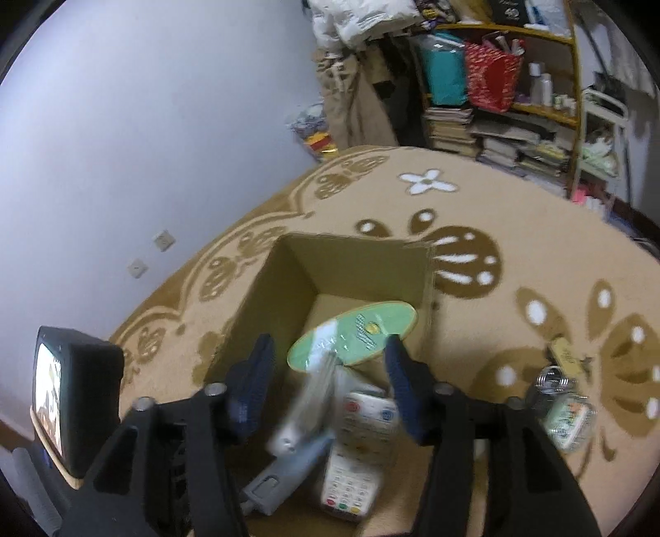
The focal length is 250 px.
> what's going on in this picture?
a gripper with dark blue fingertips is reaching toward an open cardboard box with remotes and other items in it, set on a tan flower-patterned surface in a room with a pale wall and cluttered shelves.
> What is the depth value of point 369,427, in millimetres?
148
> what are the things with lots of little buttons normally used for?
they're remotes, used to control devices like a tv from a distance.
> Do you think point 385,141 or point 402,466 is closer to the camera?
point 402,466
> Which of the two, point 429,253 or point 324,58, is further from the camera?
point 324,58
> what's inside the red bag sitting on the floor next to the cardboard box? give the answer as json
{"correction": "the red bag isn't on the floor by the box, it's on the shelf in the background", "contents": "some items stick out of the top, but it's not clear what they are"}
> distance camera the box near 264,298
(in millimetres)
226
